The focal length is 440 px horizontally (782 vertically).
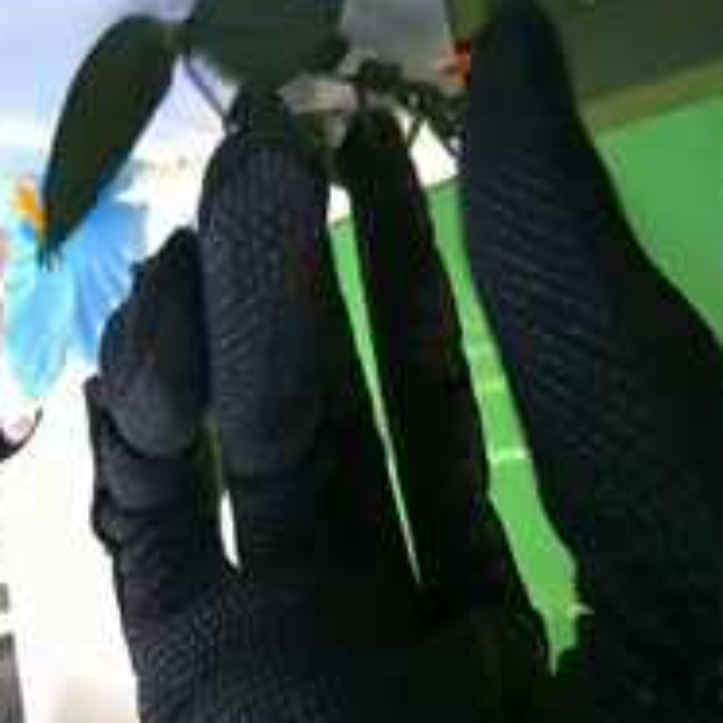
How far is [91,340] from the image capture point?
0.373 feet

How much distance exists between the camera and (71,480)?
2.937 metres

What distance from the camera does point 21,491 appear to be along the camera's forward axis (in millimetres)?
3041

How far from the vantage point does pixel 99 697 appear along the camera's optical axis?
3.039 meters

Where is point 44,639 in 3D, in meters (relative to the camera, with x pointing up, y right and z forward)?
(-1.120, -2.270, 3.098)

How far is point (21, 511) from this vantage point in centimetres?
305.5

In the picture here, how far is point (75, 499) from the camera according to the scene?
2.942 metres

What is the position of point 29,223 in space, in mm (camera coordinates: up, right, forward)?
(21, -92, 117)

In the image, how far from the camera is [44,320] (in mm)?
112

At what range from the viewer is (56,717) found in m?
3.131

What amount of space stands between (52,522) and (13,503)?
13.68 inches

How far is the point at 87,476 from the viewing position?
2.906 meters

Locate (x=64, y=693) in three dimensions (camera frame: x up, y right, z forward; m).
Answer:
(-1.334, -2.124, 3.100)
